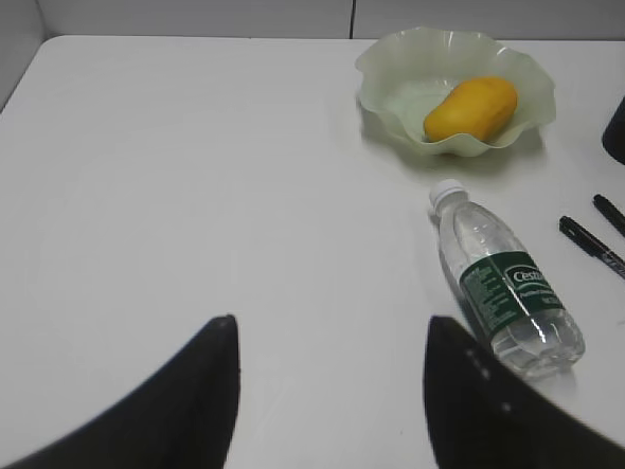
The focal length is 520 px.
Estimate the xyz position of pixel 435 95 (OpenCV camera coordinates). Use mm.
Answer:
(146, -164, 611)

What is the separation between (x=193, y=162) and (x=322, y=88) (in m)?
0.192

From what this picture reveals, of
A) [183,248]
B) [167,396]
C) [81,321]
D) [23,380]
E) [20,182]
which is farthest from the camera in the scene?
[20,182]

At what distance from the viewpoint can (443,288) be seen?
428 mm

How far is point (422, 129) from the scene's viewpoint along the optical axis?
1.853 feet

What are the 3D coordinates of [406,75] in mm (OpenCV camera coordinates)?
(110, -187, 607)

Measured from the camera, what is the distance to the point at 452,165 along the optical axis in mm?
531

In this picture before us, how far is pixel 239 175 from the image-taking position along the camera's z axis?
50.8 centimetres

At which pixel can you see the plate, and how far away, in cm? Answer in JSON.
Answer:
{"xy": [398, 79], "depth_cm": 60.2}

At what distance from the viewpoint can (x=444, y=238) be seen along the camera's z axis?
44.5 centimetres

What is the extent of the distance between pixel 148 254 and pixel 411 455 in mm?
256

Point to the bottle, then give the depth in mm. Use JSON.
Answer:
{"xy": [501, 282], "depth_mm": 375}

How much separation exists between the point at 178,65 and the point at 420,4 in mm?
318

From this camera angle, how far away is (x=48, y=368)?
14.61 inches

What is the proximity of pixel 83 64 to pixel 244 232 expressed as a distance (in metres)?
0.337

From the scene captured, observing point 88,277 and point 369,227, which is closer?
point 88,277

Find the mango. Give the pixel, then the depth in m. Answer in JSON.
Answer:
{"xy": [469, 108], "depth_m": 0.511}

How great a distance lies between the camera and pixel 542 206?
49.7cm

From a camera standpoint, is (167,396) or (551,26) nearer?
(167,396)

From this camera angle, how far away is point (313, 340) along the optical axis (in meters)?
0.393
